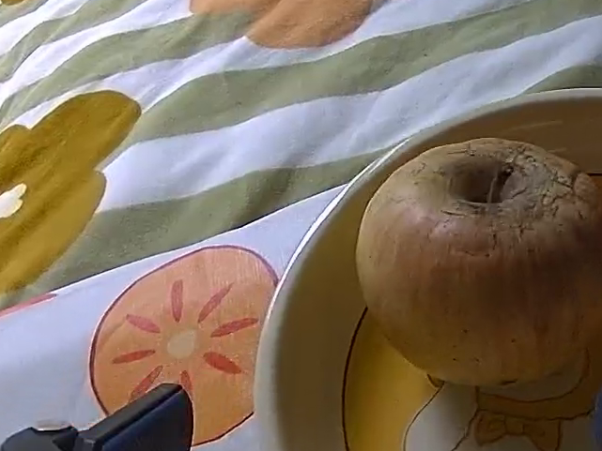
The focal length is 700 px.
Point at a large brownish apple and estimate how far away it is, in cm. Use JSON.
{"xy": [486, 245], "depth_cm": 16.9}
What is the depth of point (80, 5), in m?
0.792
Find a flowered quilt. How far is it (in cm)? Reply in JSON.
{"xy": [193, 50], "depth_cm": 66.7}
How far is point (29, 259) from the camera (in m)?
0.525
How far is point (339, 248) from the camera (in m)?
0.223
